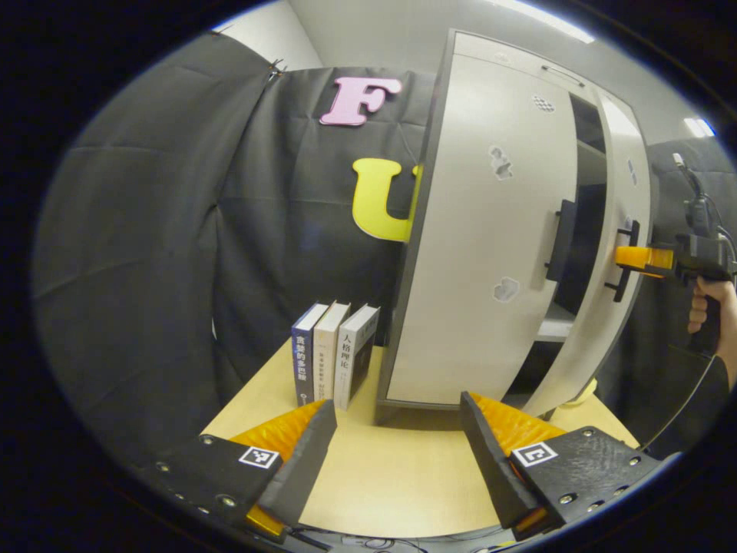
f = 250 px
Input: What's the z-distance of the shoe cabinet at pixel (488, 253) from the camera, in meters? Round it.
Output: roughly 0.37 meters
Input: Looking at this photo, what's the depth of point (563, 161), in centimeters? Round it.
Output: roughly 30 centimeters
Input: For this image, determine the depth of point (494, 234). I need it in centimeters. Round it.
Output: roughly 36 centimeters
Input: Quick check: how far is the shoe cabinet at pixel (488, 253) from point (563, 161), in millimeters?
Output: roughly 266 millimeters
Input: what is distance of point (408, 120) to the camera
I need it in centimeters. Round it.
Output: roughly 82 centimeters
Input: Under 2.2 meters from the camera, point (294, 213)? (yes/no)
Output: yes
